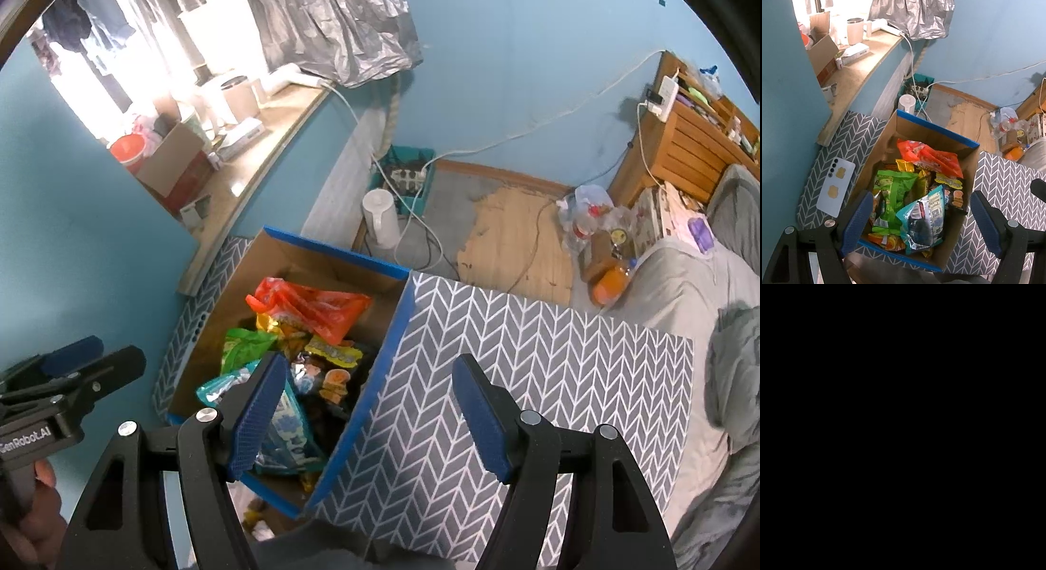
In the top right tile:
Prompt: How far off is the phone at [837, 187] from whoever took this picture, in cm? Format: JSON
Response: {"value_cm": 37.2}

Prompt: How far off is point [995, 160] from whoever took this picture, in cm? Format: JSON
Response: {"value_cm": 43.7}

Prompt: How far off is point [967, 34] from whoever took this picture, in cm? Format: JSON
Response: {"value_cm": 88.5}

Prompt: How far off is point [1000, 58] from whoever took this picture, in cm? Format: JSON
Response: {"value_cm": 93.4}

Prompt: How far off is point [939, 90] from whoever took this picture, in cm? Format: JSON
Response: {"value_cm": 148.2}

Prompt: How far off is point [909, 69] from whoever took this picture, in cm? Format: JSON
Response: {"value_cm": 125.0}

